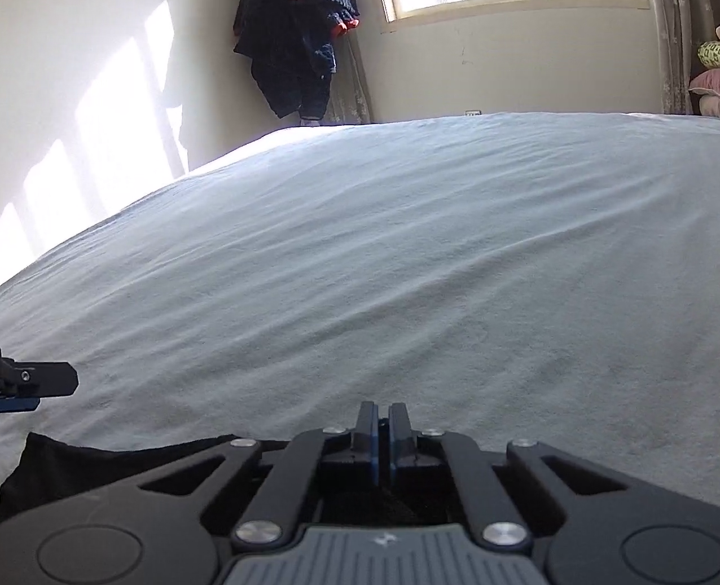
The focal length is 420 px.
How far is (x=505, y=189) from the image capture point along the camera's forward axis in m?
0.454

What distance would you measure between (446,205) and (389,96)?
199.1cm

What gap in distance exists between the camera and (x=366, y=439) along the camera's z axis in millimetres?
99

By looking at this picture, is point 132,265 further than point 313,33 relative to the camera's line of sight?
No

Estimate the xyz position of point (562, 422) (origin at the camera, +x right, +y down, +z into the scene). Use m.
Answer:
(0.091, 0.058, 0.168)

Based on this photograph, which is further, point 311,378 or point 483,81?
point 483,81

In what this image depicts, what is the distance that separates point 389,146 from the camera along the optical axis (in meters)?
0.834

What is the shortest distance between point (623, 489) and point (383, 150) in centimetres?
80.5

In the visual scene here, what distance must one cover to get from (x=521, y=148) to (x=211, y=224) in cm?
49.7

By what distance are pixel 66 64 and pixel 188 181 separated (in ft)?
3.164

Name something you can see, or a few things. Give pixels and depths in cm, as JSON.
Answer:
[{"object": "black garment", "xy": [49, 470], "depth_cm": 16.2}]

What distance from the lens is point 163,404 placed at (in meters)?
0.245

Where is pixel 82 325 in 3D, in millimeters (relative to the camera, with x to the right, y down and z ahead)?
(-311, 33, 394)

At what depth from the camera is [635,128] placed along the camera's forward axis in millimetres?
655

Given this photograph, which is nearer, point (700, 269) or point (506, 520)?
point (506, 520)

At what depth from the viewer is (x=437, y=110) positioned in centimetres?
207.7

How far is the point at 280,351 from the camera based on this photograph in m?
0.270

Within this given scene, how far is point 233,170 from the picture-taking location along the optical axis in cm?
102.1
